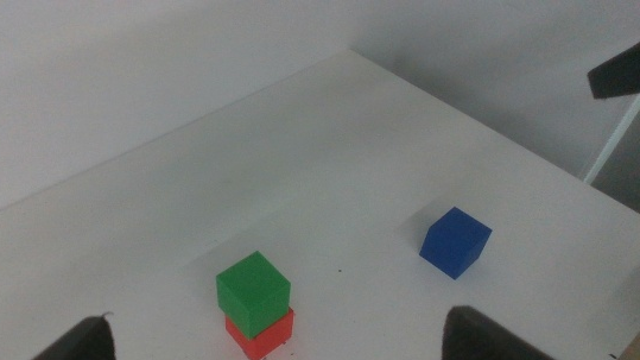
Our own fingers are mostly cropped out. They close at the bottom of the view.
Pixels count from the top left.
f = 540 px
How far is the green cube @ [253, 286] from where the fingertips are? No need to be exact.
Approximately 37 cm.
